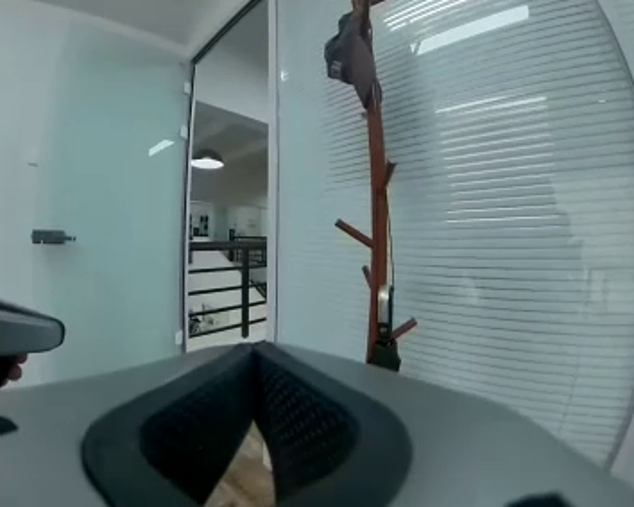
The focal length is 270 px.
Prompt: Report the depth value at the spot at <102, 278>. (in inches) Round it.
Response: The spot at <102, 278> lies at roughly 44 inches from the camera.

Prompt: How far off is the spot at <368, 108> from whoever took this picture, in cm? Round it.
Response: Along the camera's viewing axis, the spot at <368, 108> is 53 centimeters out.

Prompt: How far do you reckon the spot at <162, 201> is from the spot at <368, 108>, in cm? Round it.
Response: A straight line from the spot at <162, 201> to the spot at <368, 108> would be 130 centimeters long.

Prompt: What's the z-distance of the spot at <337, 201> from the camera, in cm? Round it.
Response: The spot at <337, 201> is at a depth of 81 centimeters.

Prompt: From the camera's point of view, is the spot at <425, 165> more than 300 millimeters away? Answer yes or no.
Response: Yes.

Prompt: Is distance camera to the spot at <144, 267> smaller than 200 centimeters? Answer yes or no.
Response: Yes.

